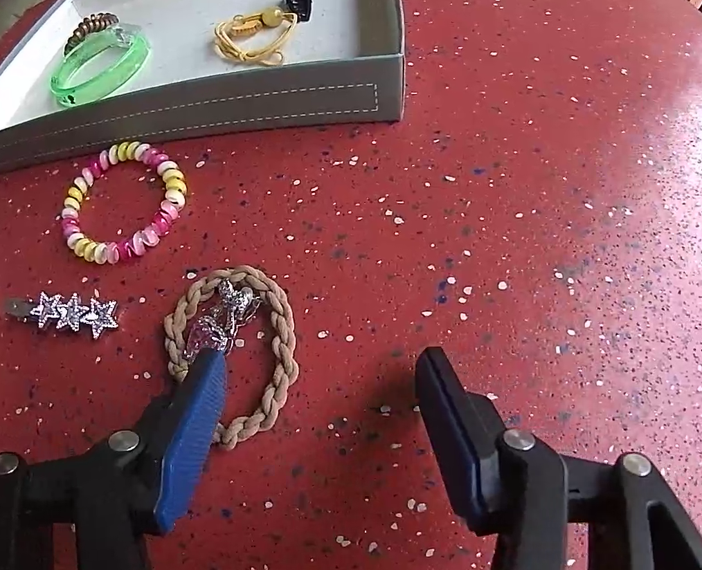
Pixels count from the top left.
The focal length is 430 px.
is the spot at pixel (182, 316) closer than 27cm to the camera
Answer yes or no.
Yes.

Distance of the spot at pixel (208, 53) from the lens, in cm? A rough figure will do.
22cm.

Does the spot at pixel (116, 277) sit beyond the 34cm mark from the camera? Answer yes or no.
No.

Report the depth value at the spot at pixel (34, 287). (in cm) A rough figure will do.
16cm.

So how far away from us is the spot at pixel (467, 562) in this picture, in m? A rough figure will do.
0.11m.

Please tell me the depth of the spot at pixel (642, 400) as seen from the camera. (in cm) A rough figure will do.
12cm.

